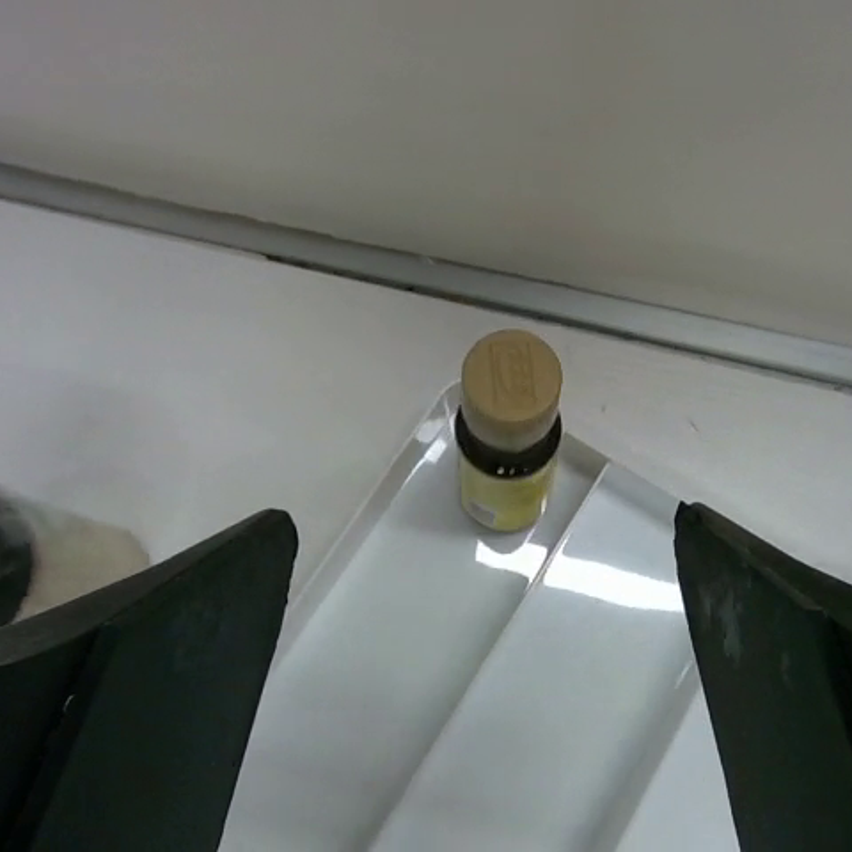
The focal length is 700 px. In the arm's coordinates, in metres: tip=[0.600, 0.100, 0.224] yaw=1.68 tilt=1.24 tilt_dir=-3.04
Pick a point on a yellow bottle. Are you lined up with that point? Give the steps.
Yellow bottle: at (508, 444)
Spot straight below the gripper: (485, 615)
Offset right in the image ≈ 0.007 m
Offset up in the image ≈ 0.036 m
Image right, in the arm's axes = (cos(yaw), sin(yaw)) = (cos(1.68), sin(1.68)) = (-0.109, 0.994)
Image up, in the arm's axes = (-sin(yaw), cos(yaw)) = (-0.994, -0.109)
Move = offset right * image right + offset up * image up = 0.007 * (-0.109, 0.994) + 0.036 * (-0.994, -0.109) = (-0.037, 0.003) m
Target = tip + move = (0.600, 0.100) + (-0.037, 0.003) = (0.563, 0.103) m
Distance to move = sqrt((-0.037)^2 + 0.003^2) = 0.037 m
Lined up (within 0.02 m)? 0.037 >= 0.02, so no
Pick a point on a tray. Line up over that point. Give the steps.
Tray: at (451, 710)
Spot straight below the gripper: (485, 615)
Offset right in the image ≈ -0.015 m
Offset up in the image ≈ -0.041 m
Image right, in the arm's axes = (cos(yaw), sin(yaw)) = (cos(1.68), sin(1.68)) = (-0.109, 0.994)
Image up, in the arm's axes = (-sin(yaw), cos(yaw)) = (-0.994, -0.109)
Move = offset right * image right + offset up * image up = -0.015 * (-0.109, 0.994) + (-0.041) * (-0.994, -0.109) = (0.042, -0.010) m
Target = tip + move = (0.600, 0.100) + (0.042, -0.010) = (0.642, 0.090) m
Distance to move = sqrt(0.042^2 + (-0.010)^2) = 0.043 m
Already lined up (within 0.02 m)? 0.043 >= 0.02, so no
